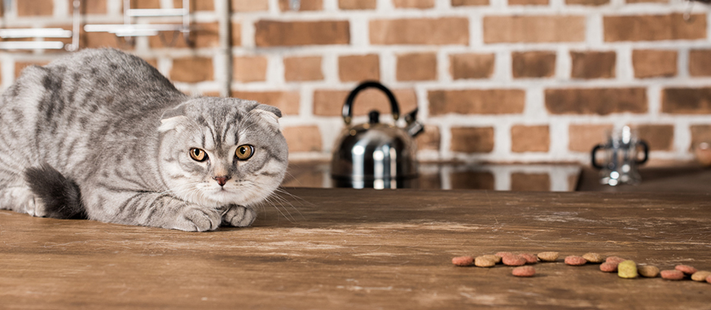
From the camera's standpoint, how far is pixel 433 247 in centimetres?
97

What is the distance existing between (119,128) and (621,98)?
54.0 inches

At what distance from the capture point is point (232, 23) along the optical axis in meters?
2.09

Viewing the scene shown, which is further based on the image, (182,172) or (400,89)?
(400,89)

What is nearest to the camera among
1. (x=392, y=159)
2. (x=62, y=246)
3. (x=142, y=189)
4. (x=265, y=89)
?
(x=62, y=246)

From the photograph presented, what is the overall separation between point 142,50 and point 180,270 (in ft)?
4.63

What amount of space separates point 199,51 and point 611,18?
3.88ft

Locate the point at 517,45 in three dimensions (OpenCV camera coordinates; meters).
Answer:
(0.46, -0.31, 1.99)

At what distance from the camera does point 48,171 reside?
3.99 feet

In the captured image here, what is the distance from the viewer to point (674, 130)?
1980 mm

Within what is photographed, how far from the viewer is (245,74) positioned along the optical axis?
6.93 ft

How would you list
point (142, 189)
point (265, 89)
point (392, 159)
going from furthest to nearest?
1. point (265, 89)
2. point (392, 159)
3. point (142, 189)

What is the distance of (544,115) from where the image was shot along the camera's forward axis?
6.62 ft

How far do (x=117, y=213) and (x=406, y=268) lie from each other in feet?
1.74

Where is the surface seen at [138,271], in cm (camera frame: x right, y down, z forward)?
(-26, 14, 86)

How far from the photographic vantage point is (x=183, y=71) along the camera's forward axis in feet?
6.98

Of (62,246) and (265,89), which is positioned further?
(265,89)

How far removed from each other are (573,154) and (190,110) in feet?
4.12

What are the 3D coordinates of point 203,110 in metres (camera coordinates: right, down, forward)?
(-0.25, -0.07, 1.14)

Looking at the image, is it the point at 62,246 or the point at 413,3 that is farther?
the point at 413,3

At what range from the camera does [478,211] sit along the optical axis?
48.2 inches

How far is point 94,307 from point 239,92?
1.45m

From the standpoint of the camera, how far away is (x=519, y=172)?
1.93 meters
